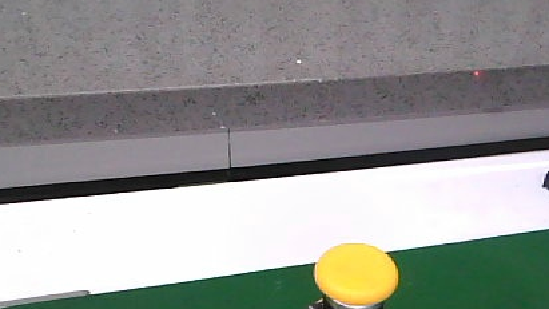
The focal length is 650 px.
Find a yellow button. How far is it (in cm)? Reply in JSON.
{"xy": [357, 274], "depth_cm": 29.1}
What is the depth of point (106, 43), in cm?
55.2
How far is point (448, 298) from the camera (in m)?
0.389
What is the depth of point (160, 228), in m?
0.529
